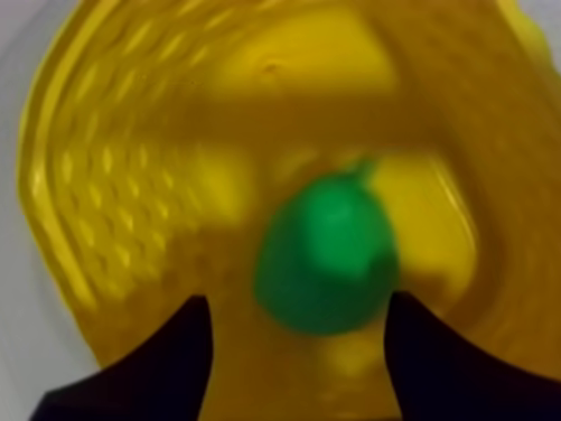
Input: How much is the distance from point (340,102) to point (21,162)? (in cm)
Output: 16.6
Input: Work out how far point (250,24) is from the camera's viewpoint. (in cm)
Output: 21.9
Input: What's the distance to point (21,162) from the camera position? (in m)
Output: 0.173
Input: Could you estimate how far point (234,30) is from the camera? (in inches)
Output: 8.6
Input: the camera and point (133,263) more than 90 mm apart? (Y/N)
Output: Y
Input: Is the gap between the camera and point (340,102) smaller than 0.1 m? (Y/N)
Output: N
